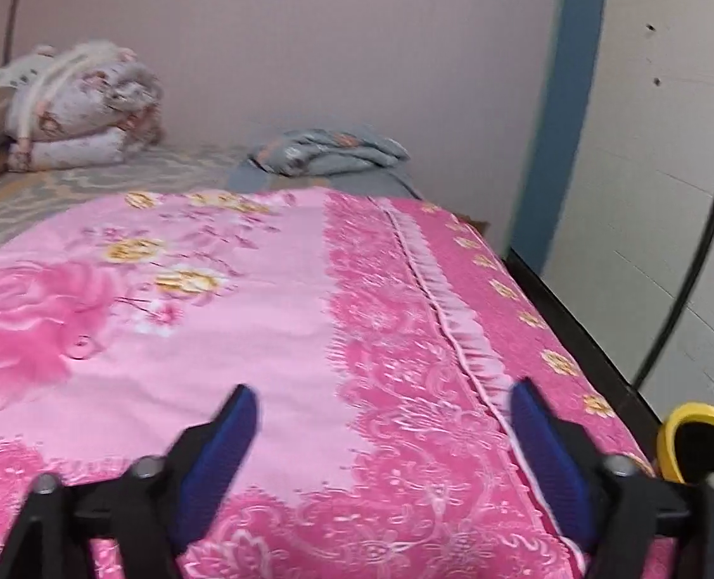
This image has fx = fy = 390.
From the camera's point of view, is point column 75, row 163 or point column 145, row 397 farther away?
point column 75, row 163
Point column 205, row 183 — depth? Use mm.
1064 mm
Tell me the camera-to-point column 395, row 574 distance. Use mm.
175 mm
